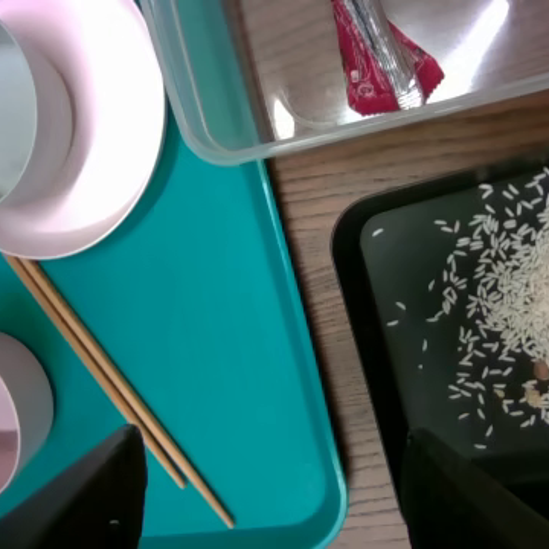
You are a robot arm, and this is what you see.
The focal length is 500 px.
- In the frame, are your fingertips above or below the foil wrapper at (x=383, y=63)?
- below
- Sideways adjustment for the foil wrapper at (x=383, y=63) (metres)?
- 0.052 metres right
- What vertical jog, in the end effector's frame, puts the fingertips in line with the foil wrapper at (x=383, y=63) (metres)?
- 0.064 metres up
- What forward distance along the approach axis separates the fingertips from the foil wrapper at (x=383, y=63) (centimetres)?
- approx. 18.5 centimetres
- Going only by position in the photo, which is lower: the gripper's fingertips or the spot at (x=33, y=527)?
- the spot at (x=33, y=527)
